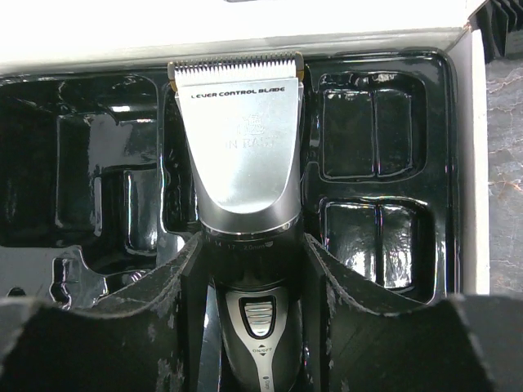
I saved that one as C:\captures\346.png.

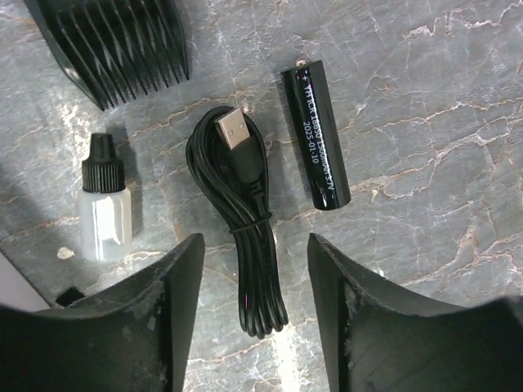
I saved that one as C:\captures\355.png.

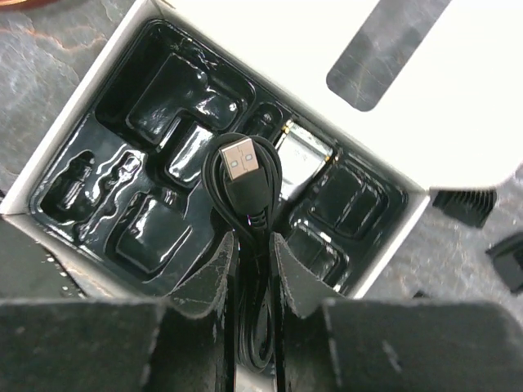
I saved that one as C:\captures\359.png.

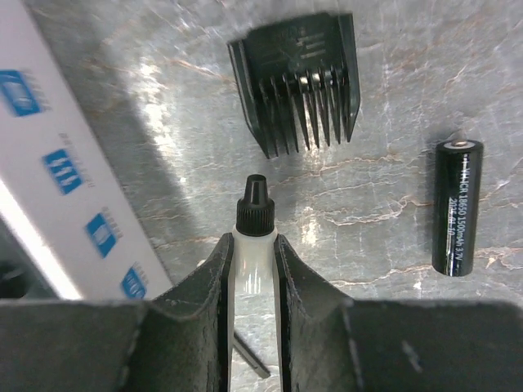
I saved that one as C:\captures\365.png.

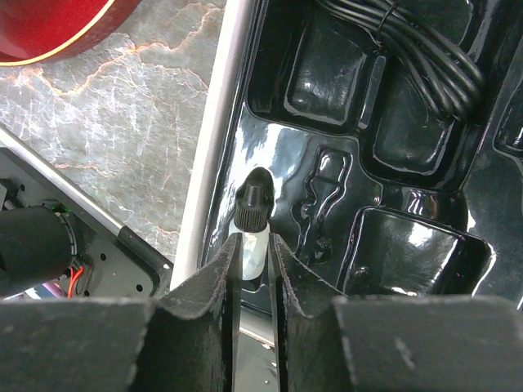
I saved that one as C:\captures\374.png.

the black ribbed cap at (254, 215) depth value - 0.15 m.
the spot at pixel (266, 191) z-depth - 0.15 m.
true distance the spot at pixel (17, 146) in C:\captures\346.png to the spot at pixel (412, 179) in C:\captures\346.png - 0.23 m.
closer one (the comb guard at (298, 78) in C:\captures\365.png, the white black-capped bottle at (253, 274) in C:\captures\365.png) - The comb guard.
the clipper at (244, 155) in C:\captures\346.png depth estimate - 0.10 m.
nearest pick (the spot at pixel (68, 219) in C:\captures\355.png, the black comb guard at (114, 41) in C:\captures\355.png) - The black comb guard at (114, 41) in C:\captures\355.png.
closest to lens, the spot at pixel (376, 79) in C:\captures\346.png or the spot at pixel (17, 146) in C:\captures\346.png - The spot at pixel (376, 79) in C:\captures\346.png.
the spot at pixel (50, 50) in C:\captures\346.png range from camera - 0.17 m.
